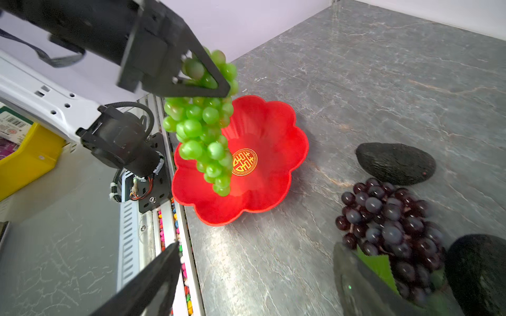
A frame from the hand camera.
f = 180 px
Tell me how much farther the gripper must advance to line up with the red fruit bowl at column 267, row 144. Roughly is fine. ~27 cm
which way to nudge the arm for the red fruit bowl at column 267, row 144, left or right right
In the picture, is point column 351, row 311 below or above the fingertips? below
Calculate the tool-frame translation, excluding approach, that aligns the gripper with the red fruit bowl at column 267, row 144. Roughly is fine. right: 3 cm, down: 6 cm
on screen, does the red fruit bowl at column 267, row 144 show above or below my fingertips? above
